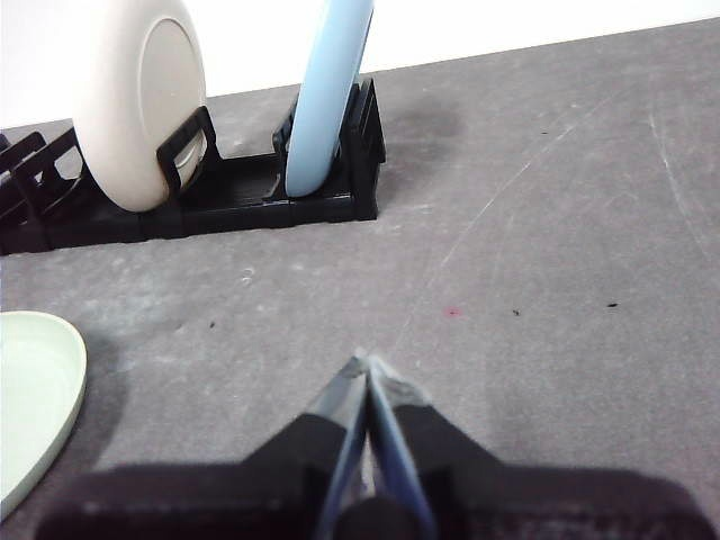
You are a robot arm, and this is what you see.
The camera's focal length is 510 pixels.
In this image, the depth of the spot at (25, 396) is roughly 31.2 centimeters.
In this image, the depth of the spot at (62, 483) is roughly 26.0 centimeters.
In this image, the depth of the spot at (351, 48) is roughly 33.0 centimeters.
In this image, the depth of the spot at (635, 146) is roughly 42.2 centimeters.
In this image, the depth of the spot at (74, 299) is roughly 39.1 centimeters.
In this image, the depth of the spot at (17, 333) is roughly 34.6 centimeters.
